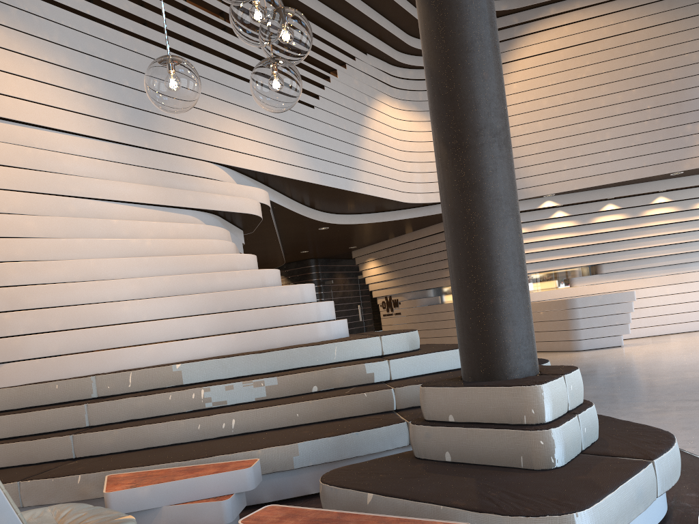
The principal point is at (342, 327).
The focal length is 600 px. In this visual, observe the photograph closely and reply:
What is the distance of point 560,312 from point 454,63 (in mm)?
8273

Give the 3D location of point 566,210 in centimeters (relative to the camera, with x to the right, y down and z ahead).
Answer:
(396, -206, 1062)

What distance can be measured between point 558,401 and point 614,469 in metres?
0.36

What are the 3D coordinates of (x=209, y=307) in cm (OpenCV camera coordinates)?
(-109, -16, 497)

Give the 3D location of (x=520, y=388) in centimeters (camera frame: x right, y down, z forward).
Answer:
(77, 27, 261)

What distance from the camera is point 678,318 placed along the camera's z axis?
11.0 meters

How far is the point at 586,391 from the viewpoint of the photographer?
6.24m

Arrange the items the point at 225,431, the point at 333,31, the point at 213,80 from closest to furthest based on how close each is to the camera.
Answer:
the point at 225,431
the point at 213,80
the point at 333,31

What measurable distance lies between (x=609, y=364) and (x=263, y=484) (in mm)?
5967

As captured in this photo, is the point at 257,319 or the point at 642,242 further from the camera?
the point at 642,242

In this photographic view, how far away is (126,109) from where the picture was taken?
5.43 m

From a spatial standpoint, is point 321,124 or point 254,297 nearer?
point 254,297

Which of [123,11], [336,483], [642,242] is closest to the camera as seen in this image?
[336,483]

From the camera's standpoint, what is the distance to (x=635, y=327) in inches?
438

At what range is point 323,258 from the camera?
16.3 metres

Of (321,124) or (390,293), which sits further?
(390,293)

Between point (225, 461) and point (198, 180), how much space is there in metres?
3.48

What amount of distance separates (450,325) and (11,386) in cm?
974

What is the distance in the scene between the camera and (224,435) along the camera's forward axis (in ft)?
13.6

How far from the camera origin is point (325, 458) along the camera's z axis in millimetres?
3761

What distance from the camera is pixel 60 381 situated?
14.2 ft

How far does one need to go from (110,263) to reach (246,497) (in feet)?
7.43

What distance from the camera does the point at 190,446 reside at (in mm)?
4005
